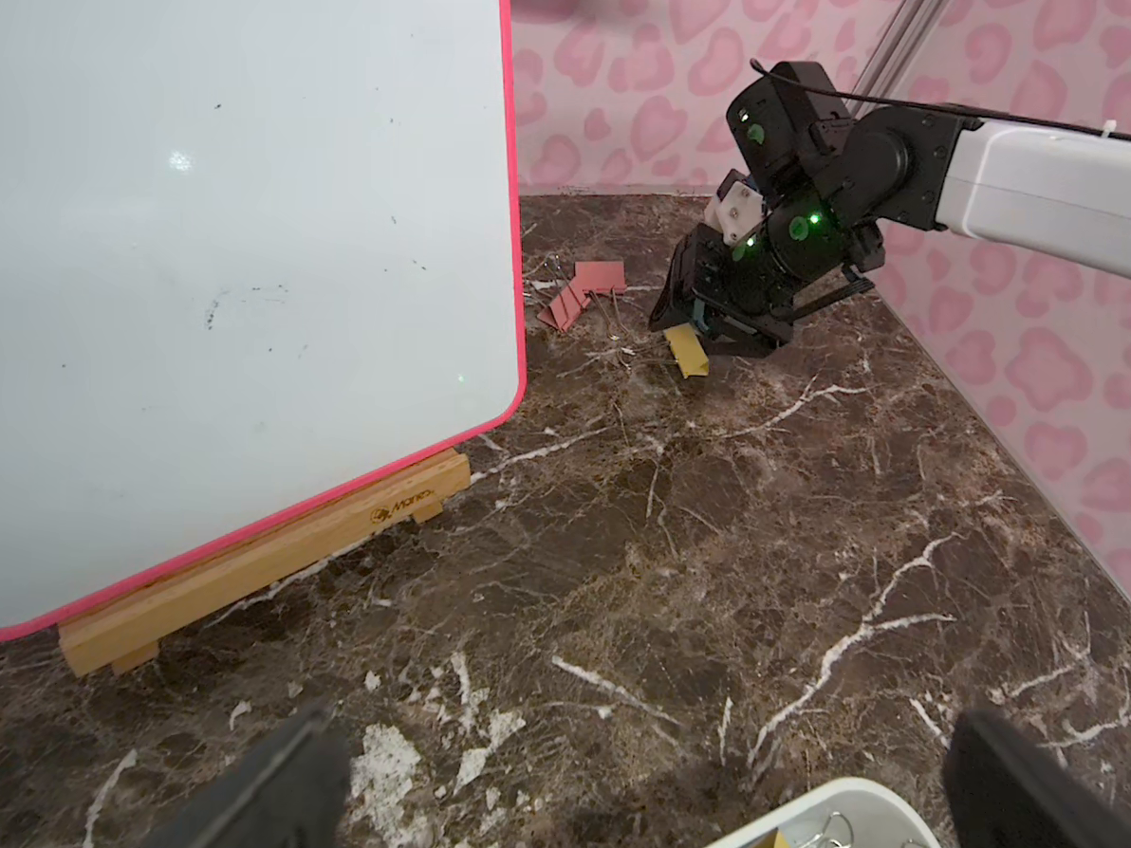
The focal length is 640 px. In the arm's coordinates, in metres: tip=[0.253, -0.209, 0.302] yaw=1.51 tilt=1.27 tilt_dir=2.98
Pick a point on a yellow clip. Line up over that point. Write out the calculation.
Yellow clip: at (688, 352)
Going straight down, the gripper lands: below the picture
Offset right in the picture ≈ 0.116 m
Offset up in the picture ≈ 0.359 m
Picture right, in the arm's axes = (cos(yaw), sin(yaw)) = (cos(1.51), sin(1.51)) = (0.061, 0.998)
Picture up, in the arm's axes = (-sin(yaw), cos(yaw)) = (-0.998, 0.061)
Move = offset right × picture right + offset up × picture up = 0.116 × (0.061, 0.998) + 0.359 × (-0.998, 0.061) = (-0.351, 0.138) m
New position = tip + move = (0.253, -0.209) + (-0.351, 0.138) = (-0.098, -0.071) m
Length of the move = √((-0.351)² + 0.138²) = 0.377 m
Already lined up (within 0.02 m)? 0.377 ≥ 0.02, so no
